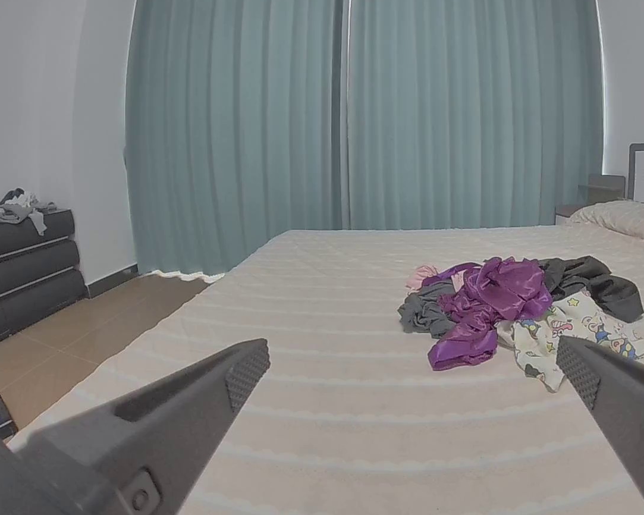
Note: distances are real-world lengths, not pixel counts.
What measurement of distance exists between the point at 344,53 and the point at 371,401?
1755mm

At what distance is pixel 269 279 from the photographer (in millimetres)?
958

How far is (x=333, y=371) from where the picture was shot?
0.524 meters

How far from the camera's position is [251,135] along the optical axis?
1812mm

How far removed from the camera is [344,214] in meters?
1.807

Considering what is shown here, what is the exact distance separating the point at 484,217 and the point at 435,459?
65.31 inches

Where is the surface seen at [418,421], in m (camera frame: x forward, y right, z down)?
(0.388, 0.116, 0.226)

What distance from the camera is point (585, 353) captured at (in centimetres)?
7.3

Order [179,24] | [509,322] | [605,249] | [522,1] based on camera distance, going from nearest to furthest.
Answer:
1. [509,322]
2. [605,249]
3. [522,1]
4. [179,24]

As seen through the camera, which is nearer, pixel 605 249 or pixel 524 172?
pixel 605 249

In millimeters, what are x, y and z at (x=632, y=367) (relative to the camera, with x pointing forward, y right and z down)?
(55, 79, 36)

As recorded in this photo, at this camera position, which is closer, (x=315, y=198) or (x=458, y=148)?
(x=458, y=148)

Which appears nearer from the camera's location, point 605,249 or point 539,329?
point 539,329

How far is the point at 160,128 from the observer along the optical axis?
1934 millimetres

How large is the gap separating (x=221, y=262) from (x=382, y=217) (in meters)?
1.098

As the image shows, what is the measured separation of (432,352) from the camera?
50.3 cm

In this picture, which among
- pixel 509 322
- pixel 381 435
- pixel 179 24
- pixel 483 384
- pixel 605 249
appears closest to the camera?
pixel 381 435

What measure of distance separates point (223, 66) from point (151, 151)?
762 mm

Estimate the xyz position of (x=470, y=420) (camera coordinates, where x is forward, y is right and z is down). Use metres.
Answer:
(0.367, 0.182, 0.228)

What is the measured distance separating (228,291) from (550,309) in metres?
0.793

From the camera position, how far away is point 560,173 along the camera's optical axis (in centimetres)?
150.3

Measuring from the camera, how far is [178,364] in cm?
56.4

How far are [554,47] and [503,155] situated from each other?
2.710 ft
